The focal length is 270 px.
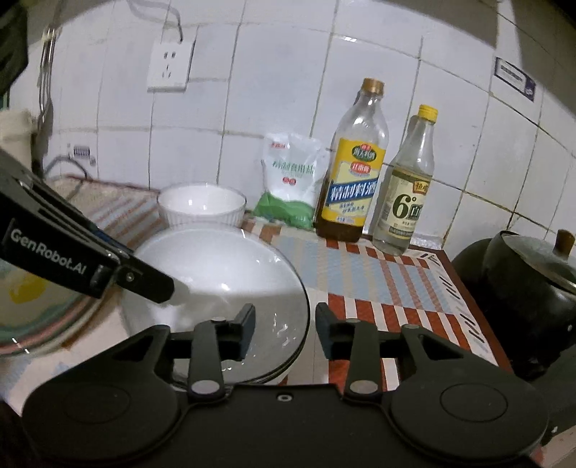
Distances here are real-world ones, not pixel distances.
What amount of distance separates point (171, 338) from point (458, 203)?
51.8 centimetres

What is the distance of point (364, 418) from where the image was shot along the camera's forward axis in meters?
0.047

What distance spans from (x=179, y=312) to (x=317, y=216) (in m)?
0.303

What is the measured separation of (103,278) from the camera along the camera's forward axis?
0.090 metres

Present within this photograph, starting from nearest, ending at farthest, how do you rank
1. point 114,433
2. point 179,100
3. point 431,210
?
point 114,433 → point 179,100 → point 431,210

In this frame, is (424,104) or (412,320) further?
(424,104)

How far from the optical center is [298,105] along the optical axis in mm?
390

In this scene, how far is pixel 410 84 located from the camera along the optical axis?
0.344 metres

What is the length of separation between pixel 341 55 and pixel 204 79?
0.756 feet

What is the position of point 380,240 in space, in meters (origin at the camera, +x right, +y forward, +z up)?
(0.156, 0.419, 0.015)

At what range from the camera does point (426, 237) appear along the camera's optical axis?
1.533 feet

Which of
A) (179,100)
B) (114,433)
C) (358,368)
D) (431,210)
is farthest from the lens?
(431,210)

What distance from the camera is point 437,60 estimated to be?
31.1cm

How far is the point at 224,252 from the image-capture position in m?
0.185

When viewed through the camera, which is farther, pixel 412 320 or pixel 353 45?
pixel 353 45

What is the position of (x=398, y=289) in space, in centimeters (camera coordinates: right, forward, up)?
(15.1, 33.3, -5.4)

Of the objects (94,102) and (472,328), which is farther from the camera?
(94,102)

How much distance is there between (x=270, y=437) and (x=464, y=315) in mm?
363

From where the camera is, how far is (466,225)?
0.444m

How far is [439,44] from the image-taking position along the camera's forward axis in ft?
0.966

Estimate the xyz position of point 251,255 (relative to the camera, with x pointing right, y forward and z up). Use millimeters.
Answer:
(-22, 182, -4)

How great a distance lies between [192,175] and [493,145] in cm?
57.3

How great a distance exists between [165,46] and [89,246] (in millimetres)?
466
